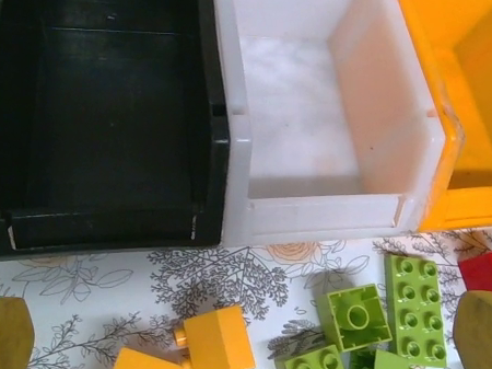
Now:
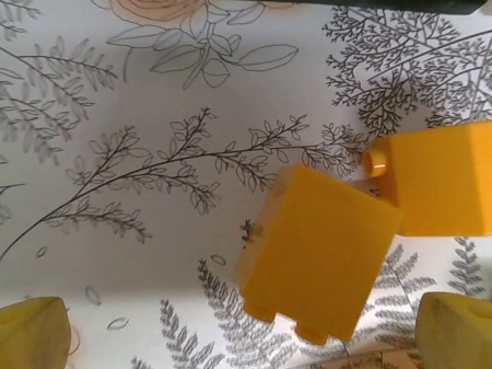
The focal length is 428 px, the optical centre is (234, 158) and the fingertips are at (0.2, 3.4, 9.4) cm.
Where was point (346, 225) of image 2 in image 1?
out of view
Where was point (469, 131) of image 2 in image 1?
[217, 314]
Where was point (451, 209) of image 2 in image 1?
[216, 362]
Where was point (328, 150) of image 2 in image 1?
[154, 332]
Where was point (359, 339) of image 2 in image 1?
out of view
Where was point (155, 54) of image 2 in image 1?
[43, 284]
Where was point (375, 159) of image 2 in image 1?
[178, 335]
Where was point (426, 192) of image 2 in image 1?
[203, 352]
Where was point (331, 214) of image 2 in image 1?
out of view
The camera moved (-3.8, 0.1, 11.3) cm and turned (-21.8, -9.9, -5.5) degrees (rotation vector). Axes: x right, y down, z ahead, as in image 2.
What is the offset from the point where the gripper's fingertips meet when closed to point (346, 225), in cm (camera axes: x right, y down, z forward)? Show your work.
Match in image 1: out of view, so can't triangulate
Estimated depth ≈ 11.3 cm
Right of the camera = (x - centre x) · depth / focal length = (346 - 234) · 11.3 / 428 = 3.0 cm
Down from the camera = (y - centre y) · depth / focal length = (225 - 158) · 11.3 / 428 = 1.8 cm
From the fingertips = (right, down, depth) - fingertips = (3.0, 1.8, 11.3) - (0.2, 3.4, 9.4) = (2.8, -1.6, 1.9) cm
Would the fingertips close on that exact spot? no
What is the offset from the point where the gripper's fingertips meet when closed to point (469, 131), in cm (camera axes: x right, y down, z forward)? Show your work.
Match in image 1: (217, 314)
Lens distortion: small
Corrected for the turn = (217, 314) rotated by (21.8, 9.9, 5.5) degrees = (284, 146)
Parallax in x = 284 - 469 = -185 px
Pixels from centre = 284 - 234 = 50 px
Depth = (focal length · move right - pixels from centre · move ahead) / parallax = (428 · (-3.8) - 50 · 11.3) / (-185) = (-1626.4 - 565) / (-185) = -2191.4 / (-185) = 11.8 cm
Right of the camera = (x - centre x) · depth / focal length = (469 - 234) · 11.8 / 428 = 6.5 cm
Down from the camera = (y - centre y) · depth / focal length = (131 - 158) · 11.8 / 428 = -0.7 cm
From the fingertips = (right, down, depth) - fingertips = (6.5, -0.7, 11.8) - (0.2, 3.4, 9.4) = (6.3, -4.1, 2.4) cm
Would the fingertips close on that exact spot? no
